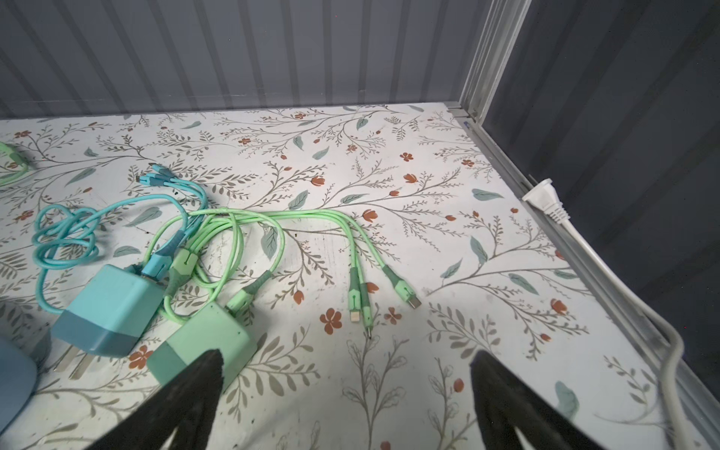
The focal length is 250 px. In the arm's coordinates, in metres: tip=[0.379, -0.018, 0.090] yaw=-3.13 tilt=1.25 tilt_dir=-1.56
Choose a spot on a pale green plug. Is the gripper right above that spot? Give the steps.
Pale green plug: at (401, 286)
Where the gripper would land: (342, 409)
Error right in the image ≈ 0.046 m
Error up in the image ≈ 0.072 m
Image right, in the arm's axes = (cos(yaw), sin(yaw)) = (cos(-3.13), sin(-3.13)) = (-1.000, -0.012)
Image up, in the arm's axes = (-sin(yaw), cos(yaw)) = (0.012, -1.000)
Move = error right × image right + error up × image up = 0.046 × (-1.000, -0.012) + 0.072 × (0.012, -1.000) = (-0.045, -0.073) m
New position = tip + move = (0.379, -0.018) + (-0.045, -0.073) = (0.334, -0.091) m
Distance to move = √((-0.045)² + (-0.073)²) = 0.086 m
Lined up (within 0.02 m)? 0.086 ≥ 0.02, so no
